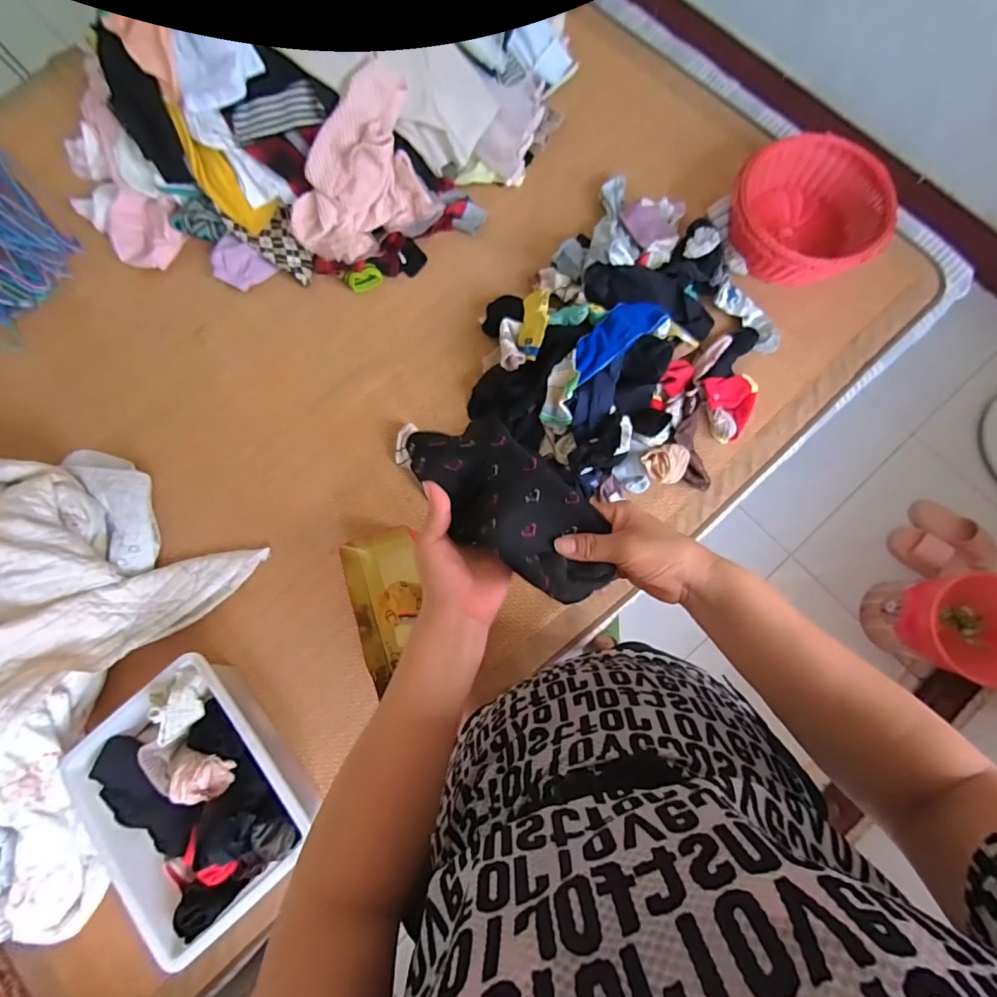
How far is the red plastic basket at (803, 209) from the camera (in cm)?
87.9
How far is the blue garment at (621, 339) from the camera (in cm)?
79.7
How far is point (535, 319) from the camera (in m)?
0.846
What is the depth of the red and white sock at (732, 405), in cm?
84.6
